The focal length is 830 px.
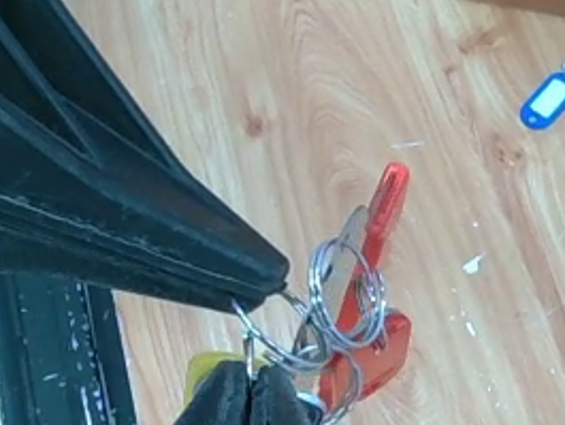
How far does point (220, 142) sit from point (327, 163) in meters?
0.074

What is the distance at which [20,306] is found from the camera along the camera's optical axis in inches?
20.84

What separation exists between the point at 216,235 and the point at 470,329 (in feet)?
1.283

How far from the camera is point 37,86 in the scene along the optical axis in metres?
0.143

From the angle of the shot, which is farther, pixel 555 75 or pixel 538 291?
pixel 555 75

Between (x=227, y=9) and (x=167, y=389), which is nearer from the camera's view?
(x=167, y=389)

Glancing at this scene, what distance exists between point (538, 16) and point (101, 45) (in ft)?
1.029

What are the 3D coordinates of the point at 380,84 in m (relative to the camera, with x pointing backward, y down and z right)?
(-0.583, -0.088, 0.068)

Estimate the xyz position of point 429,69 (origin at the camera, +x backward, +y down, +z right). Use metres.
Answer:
(-0.586, -0.099, 0.103)

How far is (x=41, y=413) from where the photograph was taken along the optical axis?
50.0cm

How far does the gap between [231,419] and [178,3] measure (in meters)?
0.545

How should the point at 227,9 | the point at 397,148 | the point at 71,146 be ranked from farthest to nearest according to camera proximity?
the point at 227,9 > the point at 397,148 > the point at 71,146

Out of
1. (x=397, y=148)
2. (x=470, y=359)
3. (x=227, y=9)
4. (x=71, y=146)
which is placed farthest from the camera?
(x=227, y=9)

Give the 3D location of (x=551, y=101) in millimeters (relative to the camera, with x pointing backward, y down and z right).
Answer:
(-567, -75, 182)

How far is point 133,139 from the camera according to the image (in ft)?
0.534

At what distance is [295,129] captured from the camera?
572mm

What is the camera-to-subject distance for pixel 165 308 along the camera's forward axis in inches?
20.57

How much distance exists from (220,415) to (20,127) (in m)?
0.051

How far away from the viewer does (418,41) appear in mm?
596

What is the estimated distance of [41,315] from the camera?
526mm

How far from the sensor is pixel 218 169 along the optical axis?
562 mm

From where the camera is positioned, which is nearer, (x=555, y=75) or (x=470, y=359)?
(x=470, y=359)

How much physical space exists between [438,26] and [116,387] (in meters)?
0.334
